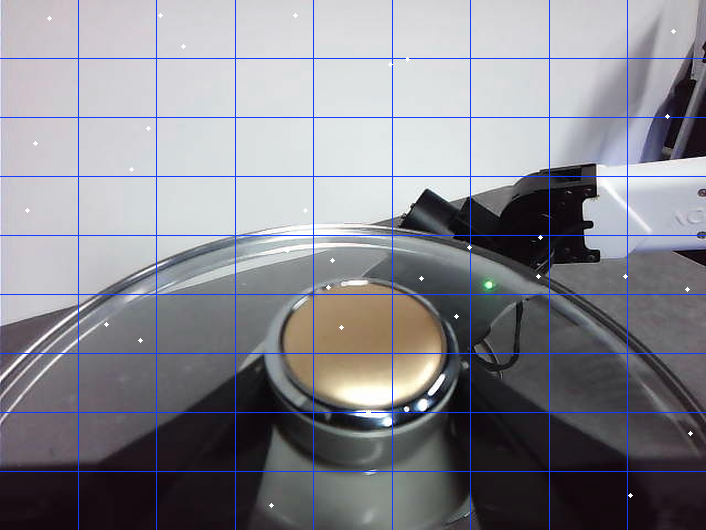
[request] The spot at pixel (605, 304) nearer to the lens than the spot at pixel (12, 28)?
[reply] nope
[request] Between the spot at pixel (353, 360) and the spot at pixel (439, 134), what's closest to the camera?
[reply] the spot at pixel (353, 360)
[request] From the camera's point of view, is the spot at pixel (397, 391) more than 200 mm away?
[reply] nope
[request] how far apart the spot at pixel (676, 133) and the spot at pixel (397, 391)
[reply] around 1713 mm
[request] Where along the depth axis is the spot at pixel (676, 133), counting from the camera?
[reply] around 1478 mm
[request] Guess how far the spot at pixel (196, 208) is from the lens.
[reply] around 835 mm
